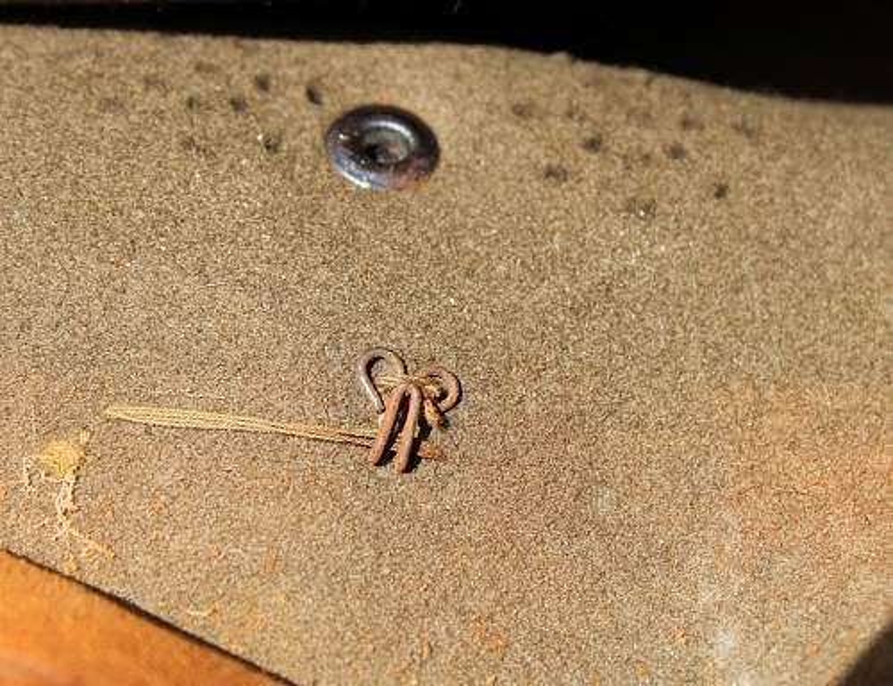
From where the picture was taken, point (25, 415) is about 0.119 meters away.
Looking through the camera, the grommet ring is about 0.141 meters away.
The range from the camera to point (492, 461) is 0.123 meters.
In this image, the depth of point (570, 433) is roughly 0.125 meters.
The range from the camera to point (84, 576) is 0.114 meters.
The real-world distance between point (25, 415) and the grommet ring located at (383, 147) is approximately 0.044 meters.
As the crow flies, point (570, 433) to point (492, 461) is 0.008 meters.
